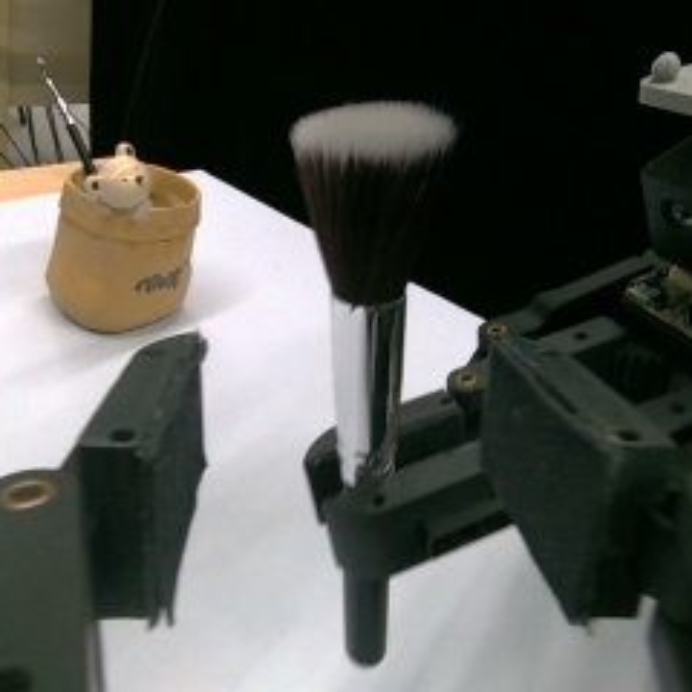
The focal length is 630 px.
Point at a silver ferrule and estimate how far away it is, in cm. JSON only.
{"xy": [367, 324], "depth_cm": 11.4}
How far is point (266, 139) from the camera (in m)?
1.175
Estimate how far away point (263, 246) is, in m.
0.509
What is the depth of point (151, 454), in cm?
7.5
